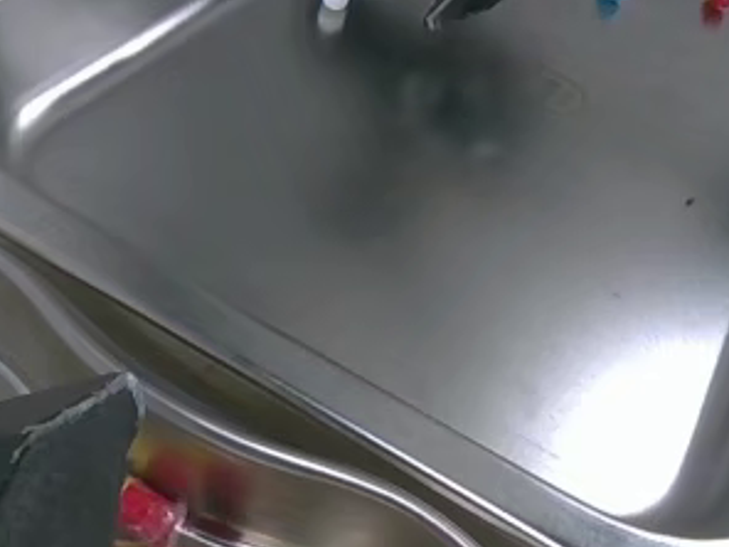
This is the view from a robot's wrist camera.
1. what depth is the surface at 579,205 at
[cm]
Roughly 23.6 centimetres
2. what depth is the surface at 538,494 at
[cm]
Roughly 14.7 centimetres
3. what depth is the surface at 284,324 at
[cm]
Roughly 18.9 centimetres
4. what depth is the surface at 52,220 at
[cm]
Roughly 16.8 centimetres
